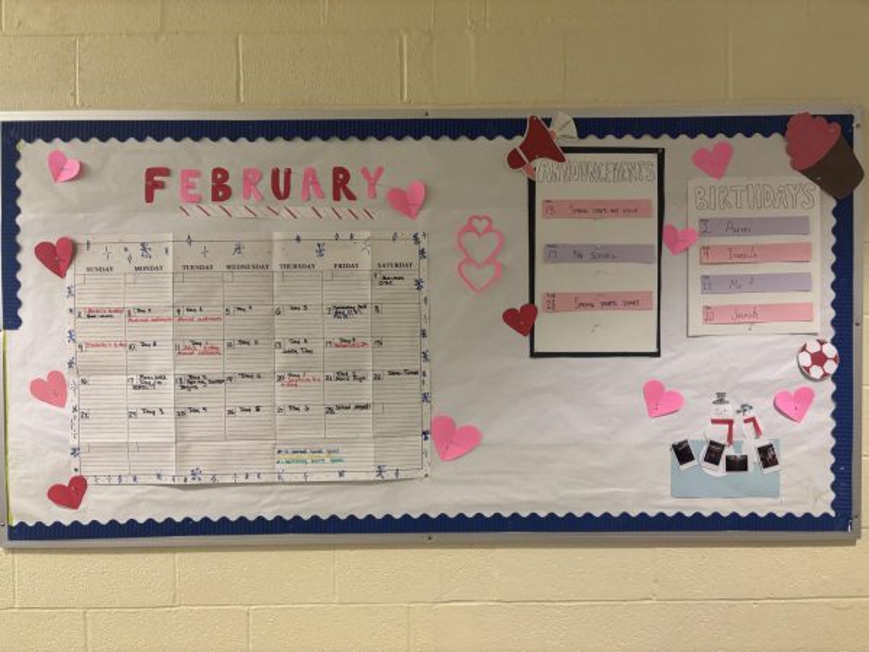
* **the cupcake paper topper distance from viewpoint (m):** 2.13
* **lens-to-purple paper strip near column 755, row 283 distance (m):** 2.13
* **range to point column 86, row 406 (m):** 2.13
* **the announcements poster observed depth (m):** 2.13
* **the announcements poster near column 597, row 252 / the paper megaphone cutout near column 535, row 148 distance (m):** 0.33
* **estimated depth of point column 737, row 296 (m):** 2.13
* **depth to the paper megaphone cutout near column 535, row 148 (m):** 2.12
